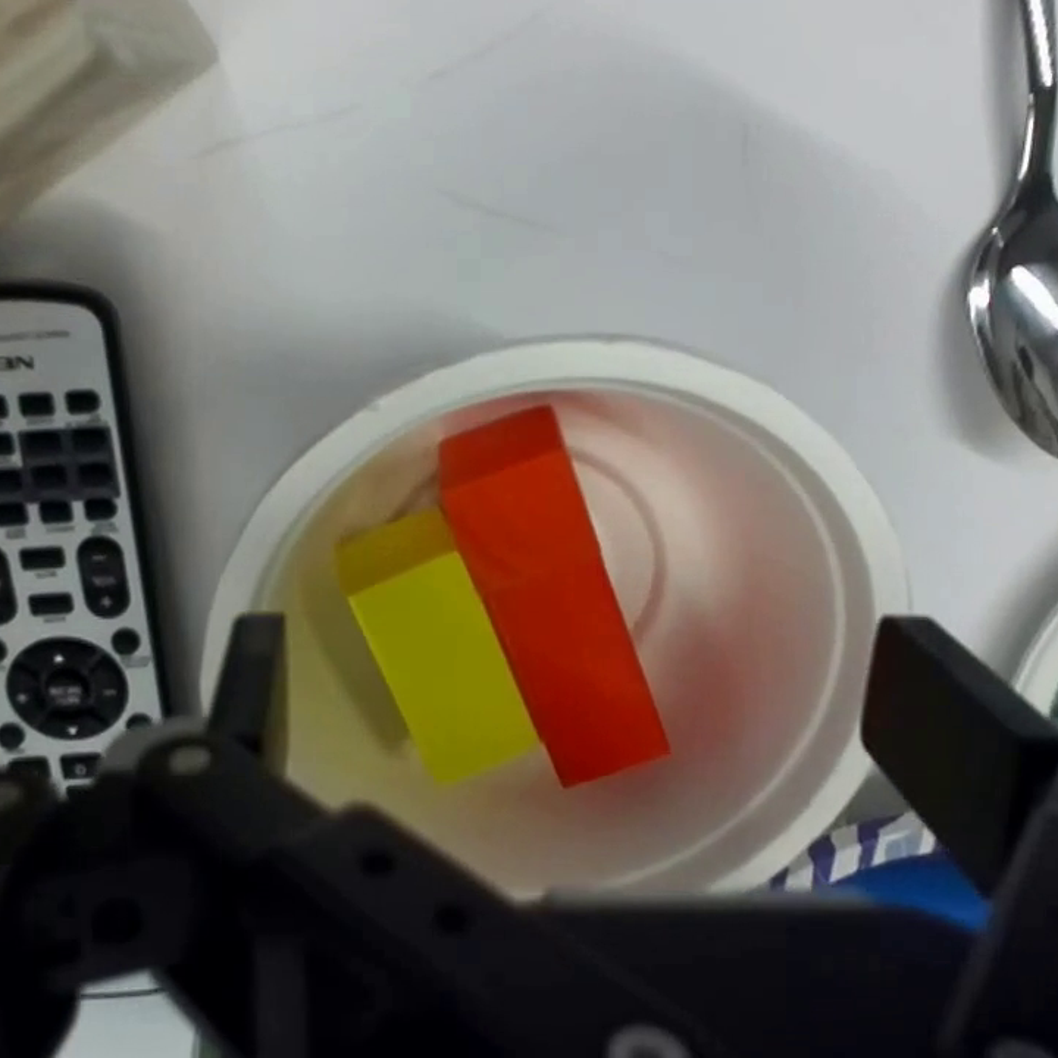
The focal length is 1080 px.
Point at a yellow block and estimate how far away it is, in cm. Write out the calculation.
Position in the image: (444, 654)
Edge pixels: (380, 528), (490, 769)
Apparent size = √((490 - 380)² + (769 - 528)²) = 265 px
True size ≈ 6.7 cm
Distance from the camera = focal length · true size / apparent size = 1080 · 6.7 / 265 = 27.3 cm
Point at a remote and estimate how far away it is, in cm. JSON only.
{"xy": [25, 515], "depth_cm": 25.5}
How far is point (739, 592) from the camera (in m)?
0.27
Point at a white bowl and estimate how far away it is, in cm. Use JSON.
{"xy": [767, 616], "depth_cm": 26.1}
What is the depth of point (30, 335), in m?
0.24
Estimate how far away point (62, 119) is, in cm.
12.3
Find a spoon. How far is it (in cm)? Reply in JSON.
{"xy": [1054, 325], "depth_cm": 25.1}
